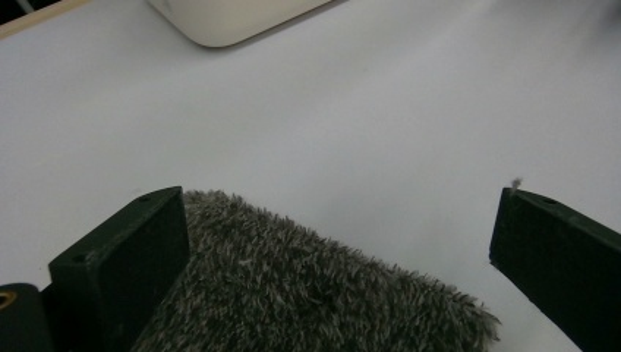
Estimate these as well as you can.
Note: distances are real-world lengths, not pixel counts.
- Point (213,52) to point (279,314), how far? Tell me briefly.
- From point (213,52) to point (279,314) it is 22.3 cm.
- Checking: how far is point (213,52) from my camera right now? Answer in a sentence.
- The estimated depth of point (213,52) from the camera is 26.2 cm.
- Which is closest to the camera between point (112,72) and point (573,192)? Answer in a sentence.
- Comparing point (112,72) and point (573,192), the smaller distance from the camera belongs to point (573,192).
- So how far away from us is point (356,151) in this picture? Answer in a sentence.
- From the viewpoint of this photo, point (356,151) is 18.9 cm away.
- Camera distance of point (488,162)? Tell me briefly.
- In camera coordinates, point (488,162) has a depth of 17.9 cm.
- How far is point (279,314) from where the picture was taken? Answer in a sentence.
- As far as I can tell, point (279,314) is 11.4 cm from the camera.
